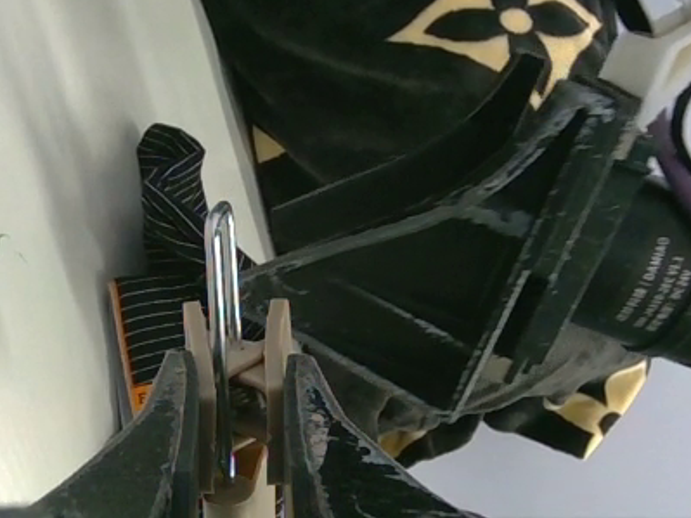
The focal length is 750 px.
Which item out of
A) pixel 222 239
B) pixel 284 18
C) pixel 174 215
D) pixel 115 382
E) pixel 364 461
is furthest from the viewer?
pixel 284 18

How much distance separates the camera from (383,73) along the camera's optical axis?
20.82 inches

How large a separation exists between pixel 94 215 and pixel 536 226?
0.181 meters

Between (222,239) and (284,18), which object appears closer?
(222,239)

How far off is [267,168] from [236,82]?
0.069 meters

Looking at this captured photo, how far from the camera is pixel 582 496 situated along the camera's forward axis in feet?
2.818

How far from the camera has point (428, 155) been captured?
0.299 metres

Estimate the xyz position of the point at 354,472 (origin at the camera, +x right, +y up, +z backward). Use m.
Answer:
(0.001, -0.025, -0.088)

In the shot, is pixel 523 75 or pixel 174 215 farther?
pixel 174 215

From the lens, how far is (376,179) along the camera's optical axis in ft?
0.994

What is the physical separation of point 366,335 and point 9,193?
129 millimetres

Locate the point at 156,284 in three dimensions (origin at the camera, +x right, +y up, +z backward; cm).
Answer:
(-7.9, -1.1, -30.7)

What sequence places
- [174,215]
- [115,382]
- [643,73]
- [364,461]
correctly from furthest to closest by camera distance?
1. [174,215]
2. [115,382]
3. [643,73]
4. [364,461]

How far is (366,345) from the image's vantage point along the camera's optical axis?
0.774ft

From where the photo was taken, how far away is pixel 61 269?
265 millimetres

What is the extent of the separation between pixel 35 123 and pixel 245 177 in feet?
0.946

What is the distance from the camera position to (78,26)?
0.324m

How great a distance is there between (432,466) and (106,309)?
0.648 meters

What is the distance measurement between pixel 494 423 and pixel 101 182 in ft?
1.743

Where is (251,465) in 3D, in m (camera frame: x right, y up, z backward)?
(-0.019, -0.041, -0.147)

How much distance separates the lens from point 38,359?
9.38 inches

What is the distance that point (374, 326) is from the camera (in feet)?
0.766

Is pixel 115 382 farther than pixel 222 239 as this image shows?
Yes
